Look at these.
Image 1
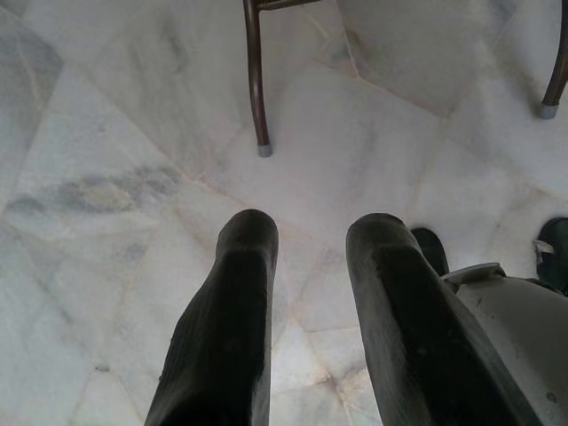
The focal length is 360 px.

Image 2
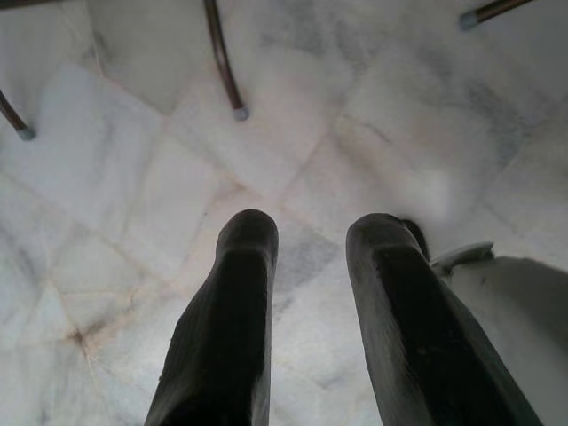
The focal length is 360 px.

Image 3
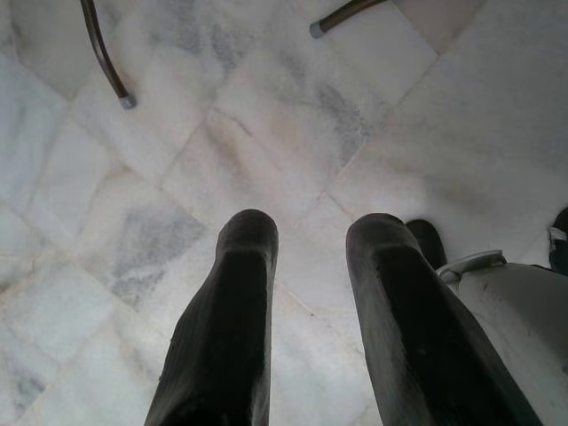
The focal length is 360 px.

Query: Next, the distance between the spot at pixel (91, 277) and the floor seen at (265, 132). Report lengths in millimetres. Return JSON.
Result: {"estimate_mm": 425}
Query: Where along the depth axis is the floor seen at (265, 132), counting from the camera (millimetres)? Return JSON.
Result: {"estimate_mm": 603}
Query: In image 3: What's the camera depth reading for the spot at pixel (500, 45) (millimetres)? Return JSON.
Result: {"estimate_mm": 521}
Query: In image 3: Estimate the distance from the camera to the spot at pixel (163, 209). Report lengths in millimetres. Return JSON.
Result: {"estimate_mm": 645}
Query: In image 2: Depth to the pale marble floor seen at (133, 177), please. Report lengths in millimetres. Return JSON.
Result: {"estimate_mm": 617}
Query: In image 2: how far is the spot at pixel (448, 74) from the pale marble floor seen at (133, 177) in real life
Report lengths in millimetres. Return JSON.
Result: {"estimate_mm": 521}
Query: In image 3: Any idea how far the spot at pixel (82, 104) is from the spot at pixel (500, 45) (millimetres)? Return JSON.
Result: {"estimate_mm": 693}
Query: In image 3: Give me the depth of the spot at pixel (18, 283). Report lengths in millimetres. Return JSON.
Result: {"estimate_mm": 710}
